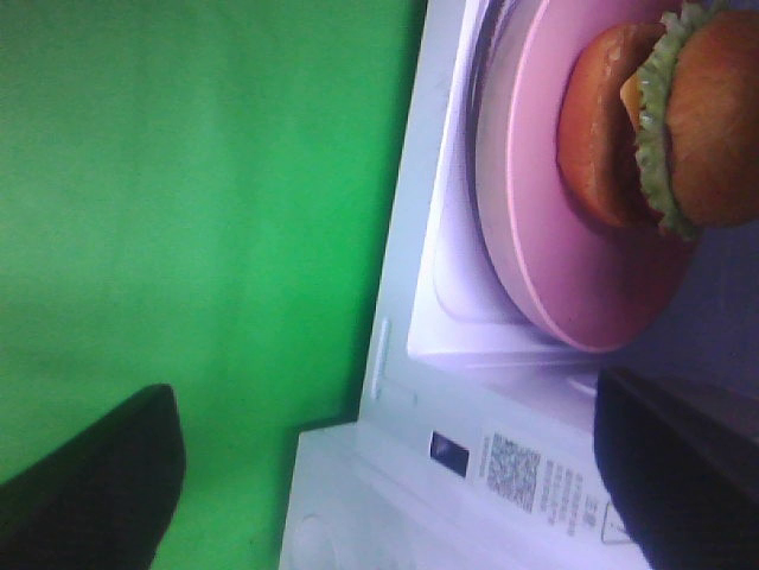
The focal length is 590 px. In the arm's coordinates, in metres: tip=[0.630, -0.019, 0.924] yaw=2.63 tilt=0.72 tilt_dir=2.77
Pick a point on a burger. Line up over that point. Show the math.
Burger: pixel (664, 119)
Spot straight below the gripper: (110, 261)
Error right in the image ≈ 0.193 m
Error up in the image ≈ 0.055 m
Image right, in the arm's axes = (cos(yaw), sin(yaw)) = (cos(2.63), sin(2.63)) = (-0.872, 0.490)
Image up, in the arm's axes = (-sin(yaw), cos(yaw)) = (-0.490, -0.872)
Move = error right × image right + error up × image up = 0.193 × (-0.872, 0.490) + 0.055 × (-0.490, -0.872) = (-0.195, 0.047) m
Target = tip + move = (0.630, -0.019) + (-0.195, 0.047) = (0.435, 0.028) m
Distance to move = √((-0.195)² + 0.047²) = 0.201 m
Lined up before moving (within 0.02 m)? 0.201 ≥ 0.02, so no
